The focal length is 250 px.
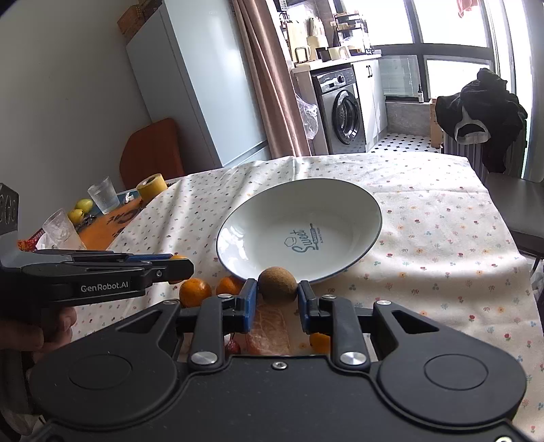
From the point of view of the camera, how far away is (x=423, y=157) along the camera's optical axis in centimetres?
44.3

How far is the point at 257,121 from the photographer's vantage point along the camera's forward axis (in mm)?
1244

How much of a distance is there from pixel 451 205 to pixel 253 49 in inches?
47.30

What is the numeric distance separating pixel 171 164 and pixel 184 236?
0.828m

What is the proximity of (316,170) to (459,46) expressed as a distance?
2556 millimetres

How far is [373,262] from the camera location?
0.272 m

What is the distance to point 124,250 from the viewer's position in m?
0.444

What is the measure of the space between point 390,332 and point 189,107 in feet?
3.876

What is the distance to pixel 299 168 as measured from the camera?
0.521 metres

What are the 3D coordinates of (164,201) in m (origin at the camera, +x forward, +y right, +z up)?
(0.569, -0.280, 0.055)

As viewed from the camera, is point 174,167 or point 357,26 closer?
point 174,167

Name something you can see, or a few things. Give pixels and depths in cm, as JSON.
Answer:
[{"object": "small orange fruit", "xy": [320, 342], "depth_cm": 19.7}, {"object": "yellow tape roll", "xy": [152, 186], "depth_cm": 60.4}, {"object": "brown kiwi-like fruit", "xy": [277, 284], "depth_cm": 13.6}, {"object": "red fruit", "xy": [233, 347], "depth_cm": 21.0}]

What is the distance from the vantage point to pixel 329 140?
1737mm

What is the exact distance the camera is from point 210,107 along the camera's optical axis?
101.5 cm

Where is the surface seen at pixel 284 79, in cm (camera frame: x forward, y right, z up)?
(120.7, 2.7, 77.6)

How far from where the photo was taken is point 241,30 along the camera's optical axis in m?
0.987

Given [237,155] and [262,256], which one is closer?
[262,256]

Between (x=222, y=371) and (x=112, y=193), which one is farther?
(x=112, y=193)
